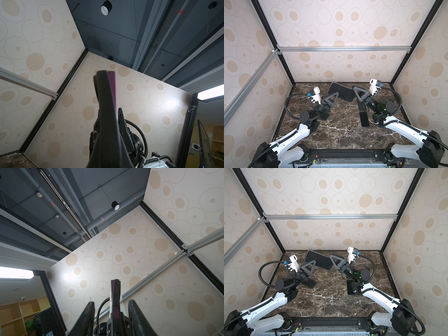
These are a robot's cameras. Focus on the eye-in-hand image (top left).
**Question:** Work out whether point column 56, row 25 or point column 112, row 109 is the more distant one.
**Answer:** point column 56, row 25

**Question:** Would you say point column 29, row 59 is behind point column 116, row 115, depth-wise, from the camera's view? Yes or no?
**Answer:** yes

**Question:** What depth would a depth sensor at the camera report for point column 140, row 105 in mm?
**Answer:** 772

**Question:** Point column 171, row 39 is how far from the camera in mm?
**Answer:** 2519

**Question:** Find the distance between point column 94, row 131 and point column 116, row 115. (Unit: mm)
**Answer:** 188

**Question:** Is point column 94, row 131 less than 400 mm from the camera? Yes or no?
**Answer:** yes

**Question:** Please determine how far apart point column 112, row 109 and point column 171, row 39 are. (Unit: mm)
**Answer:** 3105

